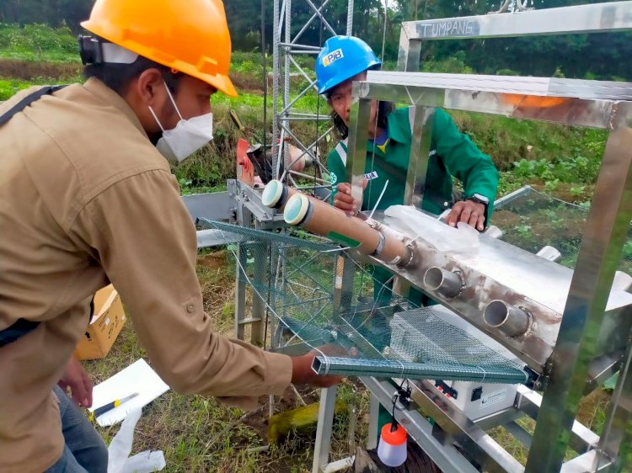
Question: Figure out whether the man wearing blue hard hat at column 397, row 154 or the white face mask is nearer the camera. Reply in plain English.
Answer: The white face mask, it seems.

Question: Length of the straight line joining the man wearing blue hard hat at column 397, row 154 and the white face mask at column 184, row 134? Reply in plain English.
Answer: It comes to 0.9 meters.

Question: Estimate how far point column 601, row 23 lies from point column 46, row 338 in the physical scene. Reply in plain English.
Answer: About 1.2 meters, straight-line.

